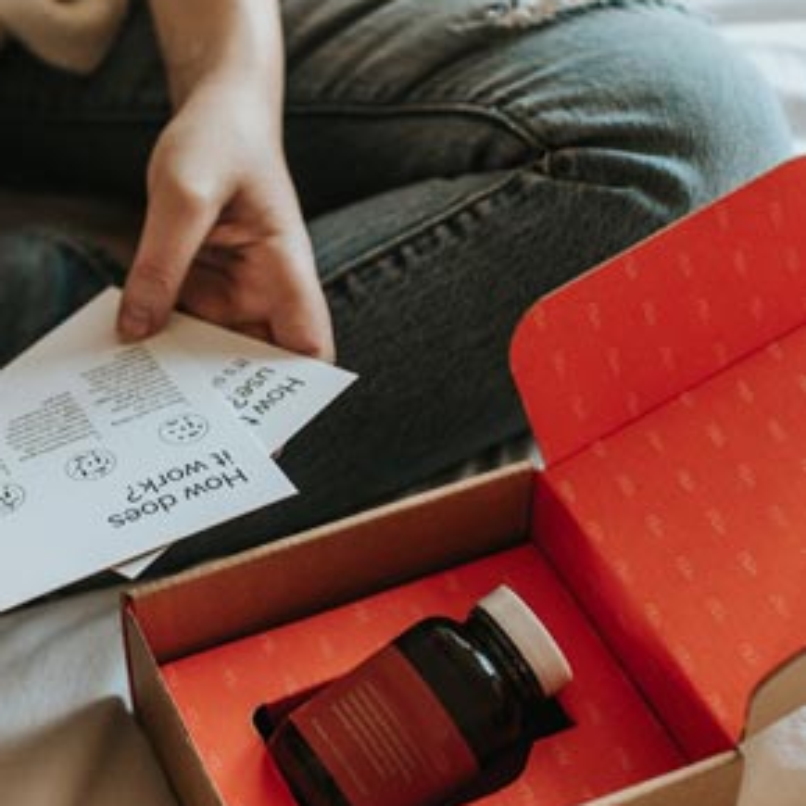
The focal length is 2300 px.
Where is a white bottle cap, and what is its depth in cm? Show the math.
Position in the image: (529, 637)
Edges: (493, 593), (565, 685)
Apparent size = √((565 − 493)² + (685 − 593)²) = 117 px
Real size ≈ 4.1 cm
Depth = focal length × real size / apparent size = 2300 × 4.1 / 117 = 80.6 cm
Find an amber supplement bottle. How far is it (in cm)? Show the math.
Position in the image: (418, 718)
Edges: (298, 799), (548, 632)
Apparent size = √((548 − 298)² + (799 − 632)²) = 301 px
Real size ≈ 10.4 cm
Depth = focal length × real size / apparent size = 2300 × 10.4 / 301 = 79.5 cm
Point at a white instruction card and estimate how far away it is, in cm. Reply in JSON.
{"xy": [76, 465], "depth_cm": 87.5}
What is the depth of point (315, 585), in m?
0.864
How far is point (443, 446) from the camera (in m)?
0.954
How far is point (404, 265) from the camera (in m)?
0.926
